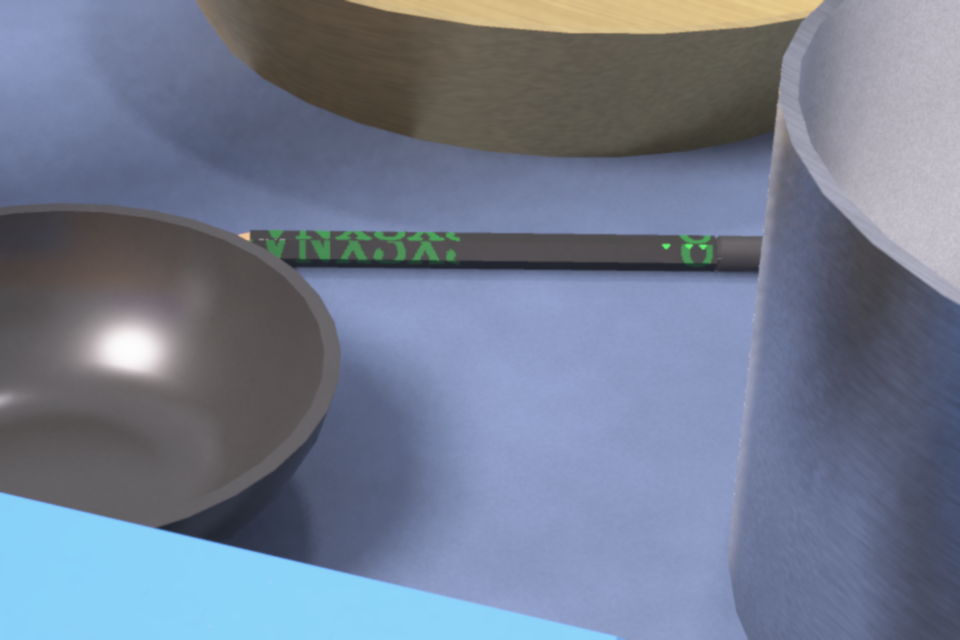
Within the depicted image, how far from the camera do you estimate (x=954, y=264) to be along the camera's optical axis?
0.42m

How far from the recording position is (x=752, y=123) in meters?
0.51

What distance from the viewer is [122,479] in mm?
383

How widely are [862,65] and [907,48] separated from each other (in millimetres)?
14

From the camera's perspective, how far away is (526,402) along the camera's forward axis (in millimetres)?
417

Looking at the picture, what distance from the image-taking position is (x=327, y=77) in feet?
1.64

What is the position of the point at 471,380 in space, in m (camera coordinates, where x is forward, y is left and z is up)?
(0.422, 0.002, -0.012)

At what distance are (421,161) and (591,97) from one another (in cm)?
4.6

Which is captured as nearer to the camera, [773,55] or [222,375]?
[222,375]

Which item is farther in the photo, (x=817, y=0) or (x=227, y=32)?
(x=817, y=0)

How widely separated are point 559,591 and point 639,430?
5.2 centimetres

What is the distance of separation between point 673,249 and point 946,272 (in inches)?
2.47

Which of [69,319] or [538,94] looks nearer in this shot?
[69,319]

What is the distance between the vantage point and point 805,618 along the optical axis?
33.4 cm

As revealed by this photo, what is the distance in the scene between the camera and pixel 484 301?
0.45m

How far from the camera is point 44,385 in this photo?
404 millimetres

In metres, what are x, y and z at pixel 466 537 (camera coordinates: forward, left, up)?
(0.380, 0.002, -0.040)

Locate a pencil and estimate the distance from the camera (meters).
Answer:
(511, 250), 0.453 meters
